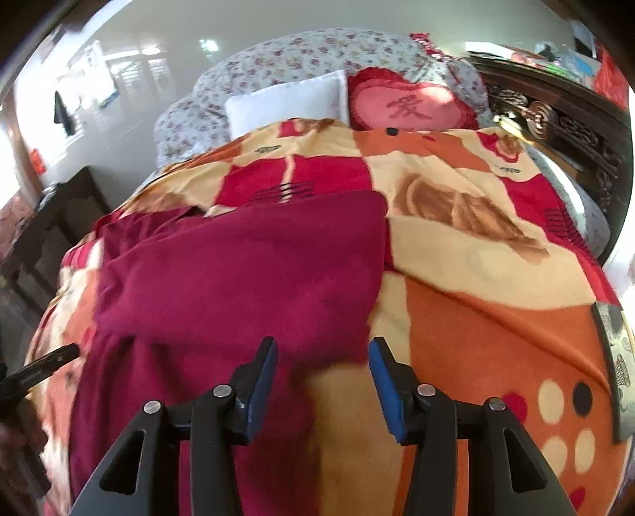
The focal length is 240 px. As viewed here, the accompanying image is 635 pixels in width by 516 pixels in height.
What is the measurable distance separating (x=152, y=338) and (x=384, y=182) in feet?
1.093

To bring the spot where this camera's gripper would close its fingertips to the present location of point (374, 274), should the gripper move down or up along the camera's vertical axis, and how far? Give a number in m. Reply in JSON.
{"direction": "up", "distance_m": 0.041}

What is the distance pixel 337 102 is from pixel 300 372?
76.4cm

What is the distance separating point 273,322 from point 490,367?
6.82 inches

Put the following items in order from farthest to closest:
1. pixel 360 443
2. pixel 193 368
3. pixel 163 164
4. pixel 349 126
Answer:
pixel 163 164 > pixel 349 126 > pixel 193 368 > pixel 360 443

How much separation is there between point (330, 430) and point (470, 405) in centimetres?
10.8

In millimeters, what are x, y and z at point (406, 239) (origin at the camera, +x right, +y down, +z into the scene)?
(81, -39, 214)

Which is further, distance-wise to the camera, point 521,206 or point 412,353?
point 521,206

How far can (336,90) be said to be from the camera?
1.940 ft

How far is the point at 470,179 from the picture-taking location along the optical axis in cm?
31.1

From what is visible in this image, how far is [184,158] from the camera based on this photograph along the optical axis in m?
0.789

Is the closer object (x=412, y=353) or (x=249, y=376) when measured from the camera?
(x=249, y=376)

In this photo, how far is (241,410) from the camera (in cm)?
6.8

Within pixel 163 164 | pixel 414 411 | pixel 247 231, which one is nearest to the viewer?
pixel 414 411

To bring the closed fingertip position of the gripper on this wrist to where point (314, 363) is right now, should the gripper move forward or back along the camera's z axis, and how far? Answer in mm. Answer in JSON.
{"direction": "forward", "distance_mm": 30}

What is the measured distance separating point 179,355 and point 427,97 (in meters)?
0.843

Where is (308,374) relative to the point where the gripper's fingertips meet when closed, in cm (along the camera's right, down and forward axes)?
(-0.8, 2.8, 3.3)

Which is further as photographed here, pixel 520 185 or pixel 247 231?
pixel 520 185

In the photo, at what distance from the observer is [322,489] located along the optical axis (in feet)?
0.396

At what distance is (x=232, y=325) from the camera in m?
0.167

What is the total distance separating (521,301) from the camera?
17.1 cm

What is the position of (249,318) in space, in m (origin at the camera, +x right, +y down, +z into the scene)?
(-0.049, 0.026, 0.167)

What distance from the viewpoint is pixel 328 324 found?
0.510 feet

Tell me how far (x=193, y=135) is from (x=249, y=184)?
0.629 m

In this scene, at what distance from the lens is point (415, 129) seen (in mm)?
541

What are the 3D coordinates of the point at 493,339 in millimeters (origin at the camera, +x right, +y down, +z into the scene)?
(145, 49, 163)

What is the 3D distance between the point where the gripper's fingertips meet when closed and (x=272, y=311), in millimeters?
51
